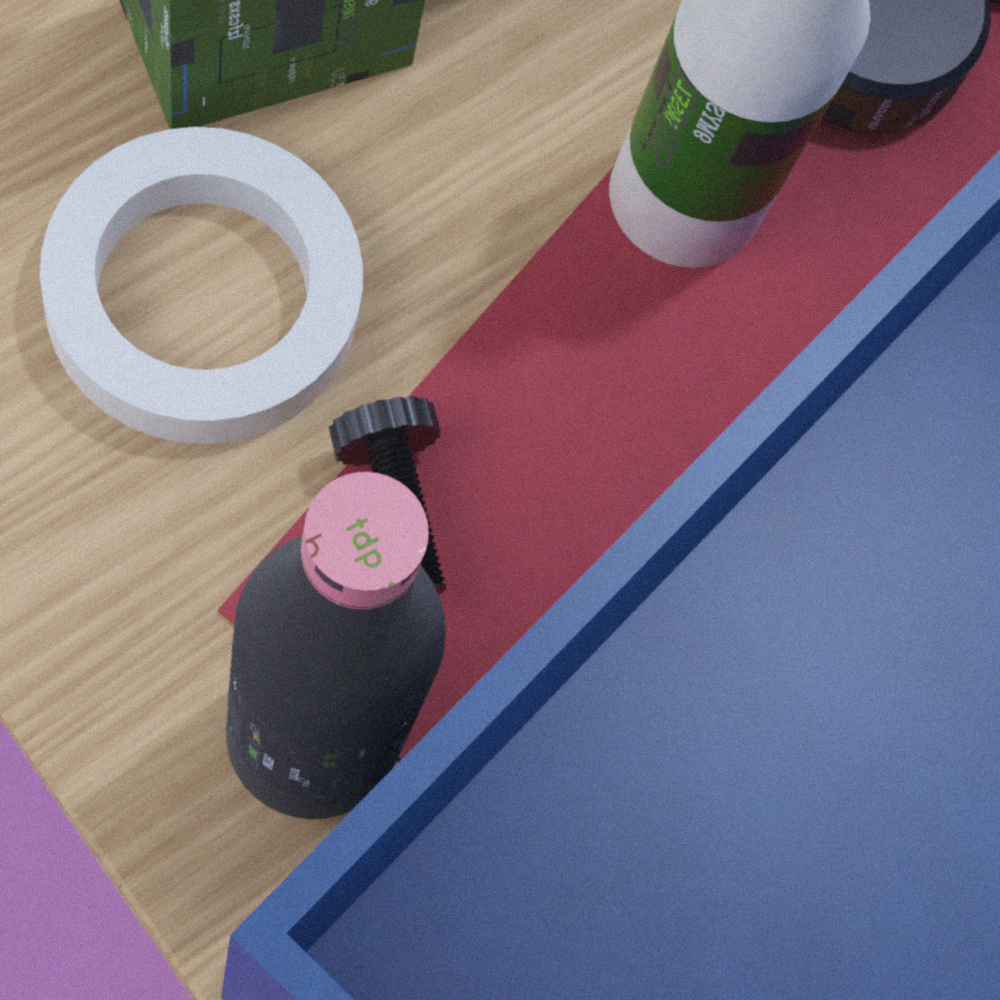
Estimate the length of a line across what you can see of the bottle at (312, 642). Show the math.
Real span ≈ 5.9 cm
Endpoints: (233, 635), (442, 655)
Span in the image = sqrt((442 - 233)^2 + (655 - 635)^2) = 210 px
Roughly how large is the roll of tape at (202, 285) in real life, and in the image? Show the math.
Real span ≈ 11.3 cm
Endpoints: (40, 276), (361, 294)
Span in the image = sqrt((361 - 40)^2 + (294 - 276)^2) = 322 px
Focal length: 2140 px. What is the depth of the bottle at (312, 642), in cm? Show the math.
Distance = focal length * real span / span in the image = 2140 * 5.9 / 210 = 60.1 cm
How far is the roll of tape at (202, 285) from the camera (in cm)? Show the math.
Distance = focal length * real span / span in the image = 2140 * 11.3 / 322 = 75.1 cm
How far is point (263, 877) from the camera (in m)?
0.719
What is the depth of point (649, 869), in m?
0.733
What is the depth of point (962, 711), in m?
0.766
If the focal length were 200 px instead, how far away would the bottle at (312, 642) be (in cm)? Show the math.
Distance = focal length * real span / span in the image = 200 * 5.9 / 210 = 5.6 cm
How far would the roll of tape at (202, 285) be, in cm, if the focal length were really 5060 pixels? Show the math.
Distance = focal length * real span / span in the image = 5060 * 11.3 / 322 = 177.6 cm
